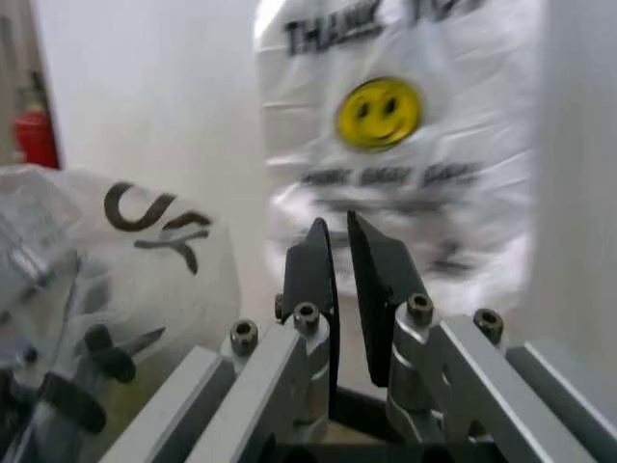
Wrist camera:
Question: How long is the yellow smiley from one end to the other?
Answer: around 4.0 in

